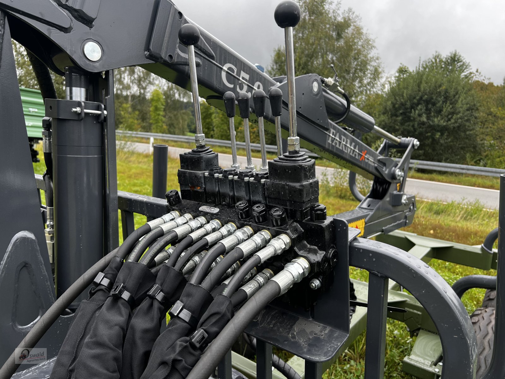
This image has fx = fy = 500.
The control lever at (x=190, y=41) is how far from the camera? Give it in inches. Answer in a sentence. The control lever at (x=190, y=41) has a depth from the camera of 44.3 inches.
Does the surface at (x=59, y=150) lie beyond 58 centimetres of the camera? Yes
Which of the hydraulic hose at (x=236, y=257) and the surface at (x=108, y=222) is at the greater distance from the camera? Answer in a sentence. From the camera's viewpoint, the farther of the hydraulic hose at (x=236, y=257) and the surface at (x=108, y=222) is the surface at (x=108, y=222).
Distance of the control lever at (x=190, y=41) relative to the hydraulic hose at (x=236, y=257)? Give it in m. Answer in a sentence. The straight-line distance between the hydraulic hose at (x=236, y=257) and the control lever at (x=190, y=41) is 0.501 metres.
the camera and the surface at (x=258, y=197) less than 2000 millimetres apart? Yes
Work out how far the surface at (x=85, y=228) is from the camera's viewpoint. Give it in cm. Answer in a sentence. From the lens, the surface at (x=85, y=228) is about 125.6 centimetres away.
